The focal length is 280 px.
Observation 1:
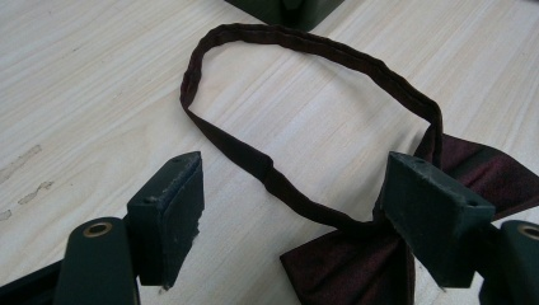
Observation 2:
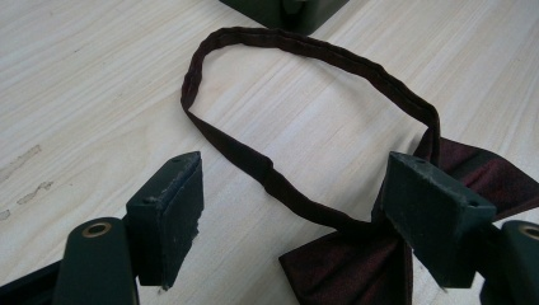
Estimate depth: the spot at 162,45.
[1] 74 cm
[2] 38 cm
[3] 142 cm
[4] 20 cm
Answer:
4
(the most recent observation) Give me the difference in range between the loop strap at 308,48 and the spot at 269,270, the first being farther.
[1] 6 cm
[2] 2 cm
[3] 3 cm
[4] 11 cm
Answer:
1
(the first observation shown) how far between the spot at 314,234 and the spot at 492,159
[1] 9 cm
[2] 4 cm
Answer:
1
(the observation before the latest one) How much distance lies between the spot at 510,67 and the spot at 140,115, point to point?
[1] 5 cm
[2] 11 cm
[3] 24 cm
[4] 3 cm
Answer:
3
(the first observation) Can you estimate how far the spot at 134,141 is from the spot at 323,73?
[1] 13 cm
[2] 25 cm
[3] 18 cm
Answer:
1
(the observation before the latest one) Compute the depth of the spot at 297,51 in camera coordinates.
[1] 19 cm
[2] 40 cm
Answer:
1
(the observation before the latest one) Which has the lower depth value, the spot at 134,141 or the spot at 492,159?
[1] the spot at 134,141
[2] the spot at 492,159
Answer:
2
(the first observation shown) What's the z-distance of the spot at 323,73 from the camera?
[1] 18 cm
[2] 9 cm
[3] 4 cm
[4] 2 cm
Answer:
1
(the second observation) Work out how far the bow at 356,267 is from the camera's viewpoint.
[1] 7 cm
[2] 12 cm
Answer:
2
